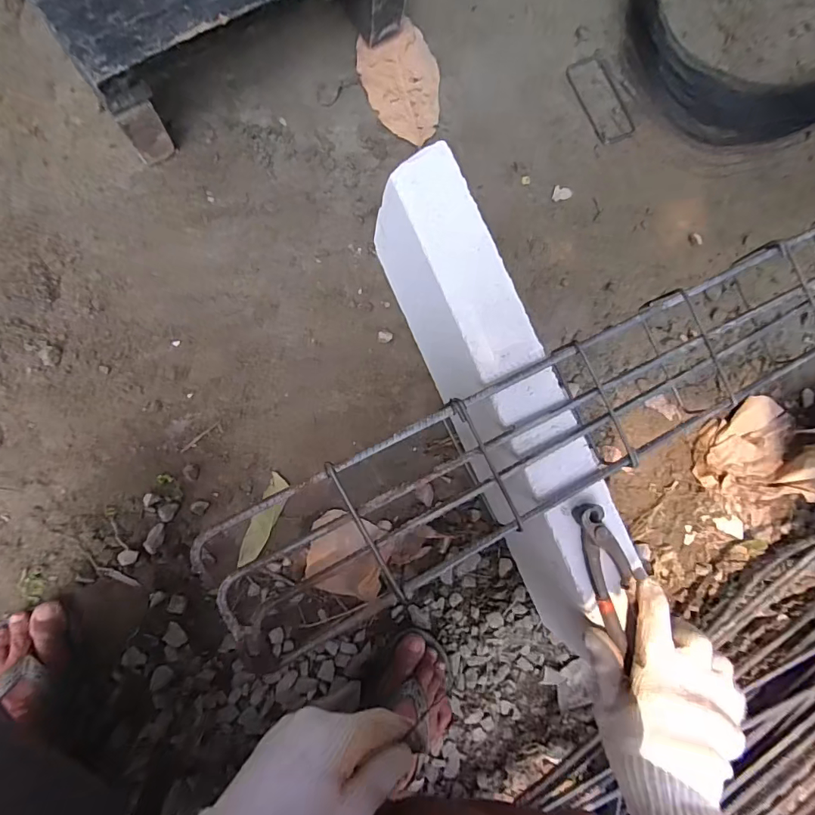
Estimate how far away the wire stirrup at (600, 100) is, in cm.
74.4
